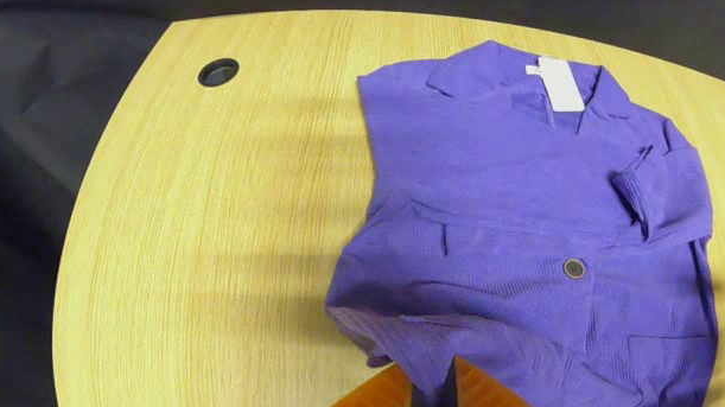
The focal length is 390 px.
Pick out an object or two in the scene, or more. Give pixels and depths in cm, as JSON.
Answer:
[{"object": "sleeve cuff", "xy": [637, 192], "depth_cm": 33.5}, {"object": "purple buttoned garment", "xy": [526, 243], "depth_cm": 34.5}, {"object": "wooden table", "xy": [205, 255], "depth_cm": 37.0}, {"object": "white label", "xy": [559, 83], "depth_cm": 46.2}]

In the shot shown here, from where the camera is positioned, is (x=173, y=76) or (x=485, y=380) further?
(x=173, y=76)

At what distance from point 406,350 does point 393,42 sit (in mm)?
507

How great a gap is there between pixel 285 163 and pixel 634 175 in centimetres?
39.4

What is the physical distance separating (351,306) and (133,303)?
0.803 ft

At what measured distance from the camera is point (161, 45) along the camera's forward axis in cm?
54.9

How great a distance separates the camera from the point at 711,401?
0.239 m

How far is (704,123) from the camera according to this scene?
0.443 m

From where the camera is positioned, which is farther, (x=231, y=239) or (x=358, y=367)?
(x=231, y=239)

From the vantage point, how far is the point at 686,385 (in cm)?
24.6

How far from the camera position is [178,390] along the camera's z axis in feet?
0.991

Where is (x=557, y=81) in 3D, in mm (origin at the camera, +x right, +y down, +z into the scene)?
(270, -204, 464)

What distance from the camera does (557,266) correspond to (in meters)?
0.332

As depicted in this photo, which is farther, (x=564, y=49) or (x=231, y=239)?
(x=564, y=49)

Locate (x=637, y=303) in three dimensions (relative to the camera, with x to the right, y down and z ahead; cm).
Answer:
(28.4, 12.0, 30.6)

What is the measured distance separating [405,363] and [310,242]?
0.251m

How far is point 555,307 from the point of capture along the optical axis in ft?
1.031

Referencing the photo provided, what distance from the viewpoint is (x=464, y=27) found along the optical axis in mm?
536
